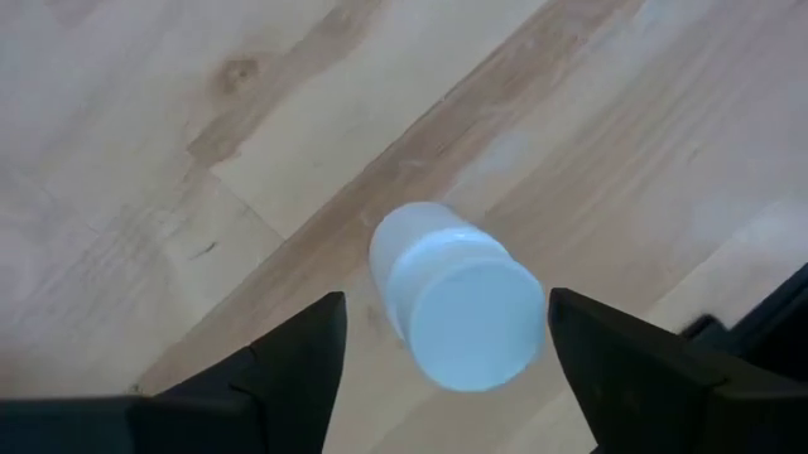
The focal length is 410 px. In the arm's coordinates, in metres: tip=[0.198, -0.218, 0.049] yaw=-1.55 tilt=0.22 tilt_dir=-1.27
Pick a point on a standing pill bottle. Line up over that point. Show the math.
Standing pill bottle: pixel (457, 296)
Going straight down, the gripper lands at: (445, 302)
Error right in the picture: about 0.000 m
Error up in the picture: about 0.007 m
Picture right, in the arm's axes = (cos(yaw), sin(yaw)) = (cos(-1.55), sin(-1.55)) = (0.021, -1.000)
Picture up, in the arm's axes = (-sin(yaw), cos(yaw)) = (1.000, 0.021)
Move = error right * picture right + error up * picture up = 0.000 * (0.021, -1.000) + 0.007 * (1.000, 0.021) = (0.007, 0.000) m
Target = tip + move = (0.198, -0.218) + (0.007, 0.000) = (0.205, -0.218) m
Distance to move = sqrt(0.007^2 + 0.000^2) = 0.007 m
Lined up to begin with (within 0.02 m)? 0.007 < 0.02, so yes
